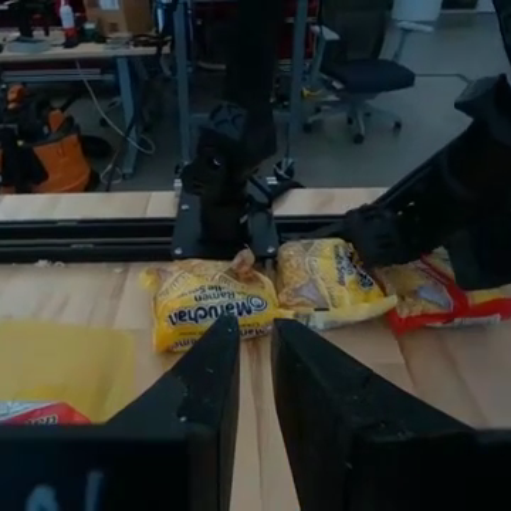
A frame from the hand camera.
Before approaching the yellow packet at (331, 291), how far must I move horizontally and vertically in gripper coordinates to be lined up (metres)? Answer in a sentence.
The gripper should go 0.092 metres to the right and 0.116 metres down.

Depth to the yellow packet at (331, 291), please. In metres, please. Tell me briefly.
0.422 metres or so.

